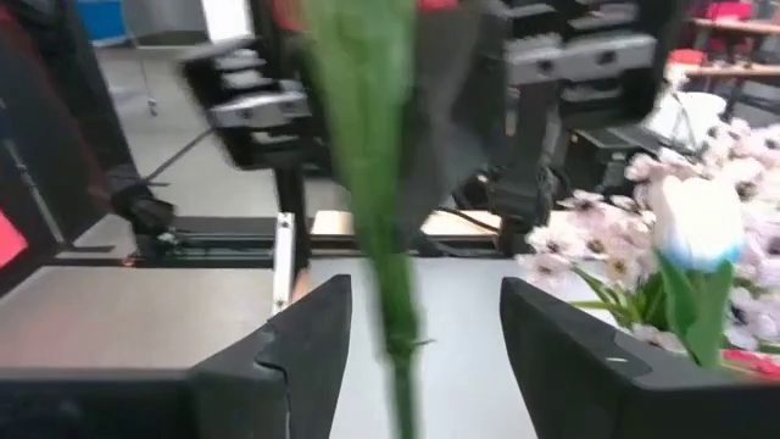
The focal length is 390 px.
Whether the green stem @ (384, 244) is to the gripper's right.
no
